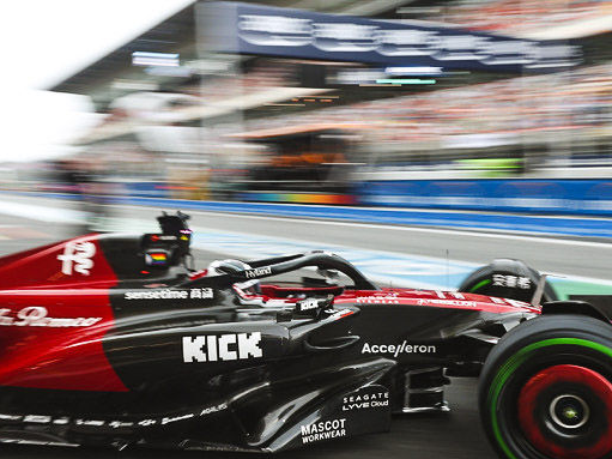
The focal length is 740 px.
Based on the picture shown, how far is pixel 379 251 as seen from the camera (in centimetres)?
937

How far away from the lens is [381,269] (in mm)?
7701

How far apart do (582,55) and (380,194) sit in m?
6.70

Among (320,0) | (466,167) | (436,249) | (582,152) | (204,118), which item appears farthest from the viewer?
(204,118)

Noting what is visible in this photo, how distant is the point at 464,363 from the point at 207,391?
3.35 feet

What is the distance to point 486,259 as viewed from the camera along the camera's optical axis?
8637mm

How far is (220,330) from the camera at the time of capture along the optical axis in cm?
266

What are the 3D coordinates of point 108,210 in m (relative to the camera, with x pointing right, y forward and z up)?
(-3.41, 12.94, 0.36)

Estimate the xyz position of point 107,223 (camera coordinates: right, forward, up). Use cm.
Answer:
(-362, 1365, 14)

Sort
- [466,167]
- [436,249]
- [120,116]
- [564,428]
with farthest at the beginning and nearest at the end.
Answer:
[120,116]
[466,167]
[436,249]
[564,428]

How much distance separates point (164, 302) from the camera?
2985 mm

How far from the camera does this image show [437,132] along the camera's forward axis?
23368 mm

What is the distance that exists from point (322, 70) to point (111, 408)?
26570 millimetres

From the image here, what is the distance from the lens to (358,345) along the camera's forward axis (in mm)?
2750

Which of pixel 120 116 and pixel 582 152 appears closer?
pixel 582 152

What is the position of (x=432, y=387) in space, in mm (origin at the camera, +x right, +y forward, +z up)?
(515, 3020, -628)

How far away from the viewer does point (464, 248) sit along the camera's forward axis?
9.92m

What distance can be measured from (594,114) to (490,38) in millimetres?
3116

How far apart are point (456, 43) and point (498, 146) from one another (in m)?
3.44

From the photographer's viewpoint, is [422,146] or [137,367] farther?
[422,146]

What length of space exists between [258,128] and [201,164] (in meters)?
4.68

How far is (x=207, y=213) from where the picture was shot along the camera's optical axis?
71.0ft

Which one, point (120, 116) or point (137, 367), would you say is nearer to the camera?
point (137, 367)
